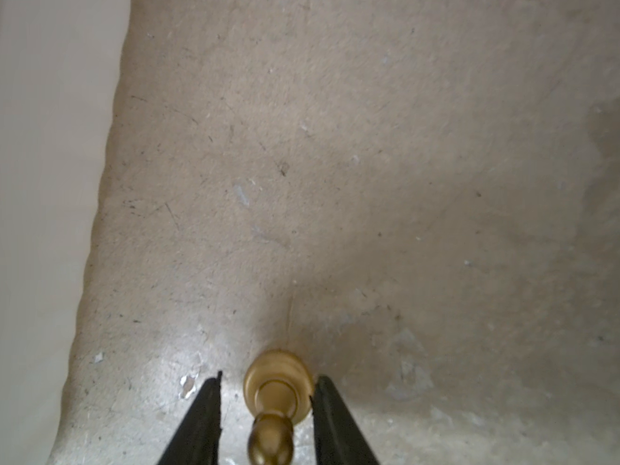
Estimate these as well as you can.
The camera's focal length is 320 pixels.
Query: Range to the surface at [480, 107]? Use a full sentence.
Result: Seen from the camera, the surface at [480, 107] lies at a depth of 11.9 cm.
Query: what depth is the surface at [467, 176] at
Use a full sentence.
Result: The distance from the camera to the surface at [467, 176] is 12.1 cm.
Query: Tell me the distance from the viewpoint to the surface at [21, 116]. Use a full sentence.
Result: By my estimate, the surface at [21, 116] is 6.1 cm from the camera.
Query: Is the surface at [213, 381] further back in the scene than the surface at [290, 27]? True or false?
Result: false
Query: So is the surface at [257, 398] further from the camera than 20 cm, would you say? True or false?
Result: false
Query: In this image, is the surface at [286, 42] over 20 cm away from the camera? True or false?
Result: false
